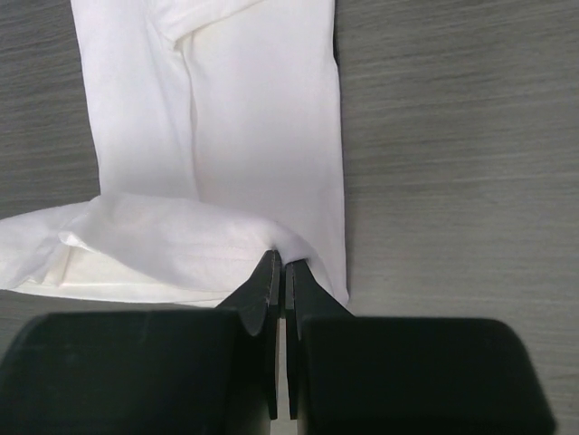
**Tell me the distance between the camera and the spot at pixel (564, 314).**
23.5 centimetres.

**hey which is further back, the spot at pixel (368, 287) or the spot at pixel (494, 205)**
The spot at pixel (368, 287).

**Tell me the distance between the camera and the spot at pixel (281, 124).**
26.8 centimetres.

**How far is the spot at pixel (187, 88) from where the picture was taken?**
28.5 centimetres.

